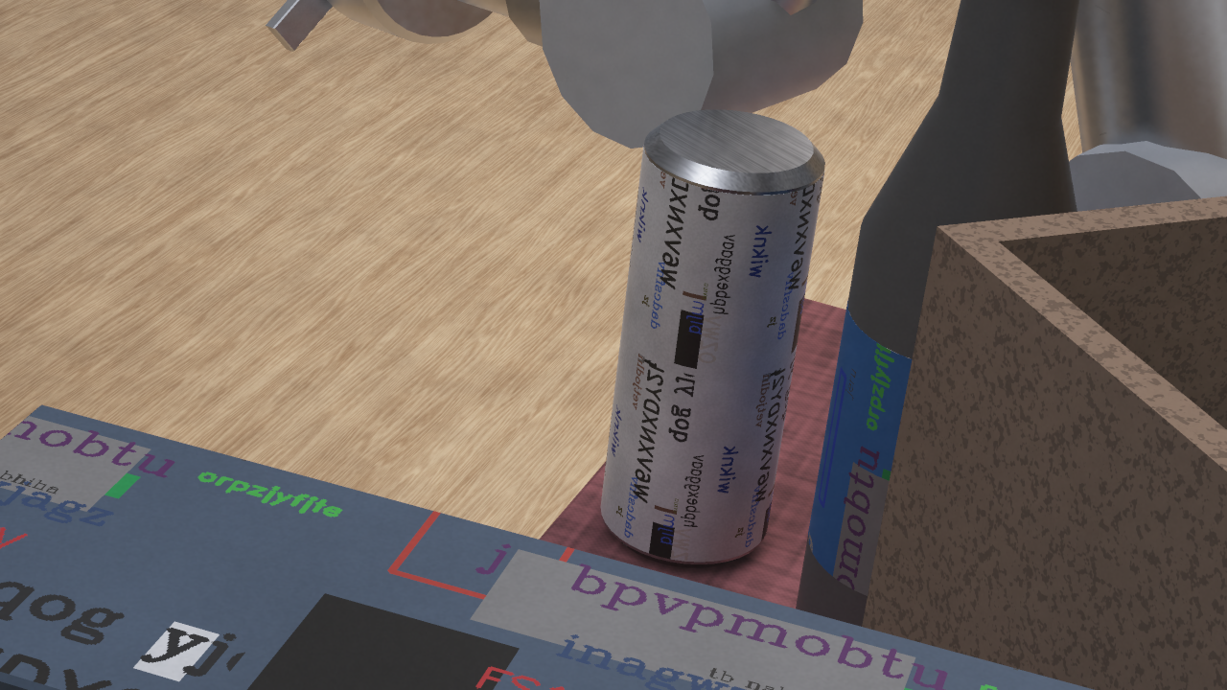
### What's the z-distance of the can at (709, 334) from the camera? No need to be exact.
67 centimeters.

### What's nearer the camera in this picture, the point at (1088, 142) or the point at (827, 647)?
The point at (827, 647).

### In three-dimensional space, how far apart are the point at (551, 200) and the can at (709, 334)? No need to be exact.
171 centimeters.

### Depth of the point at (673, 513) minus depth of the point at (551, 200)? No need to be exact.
-167 centimeters.

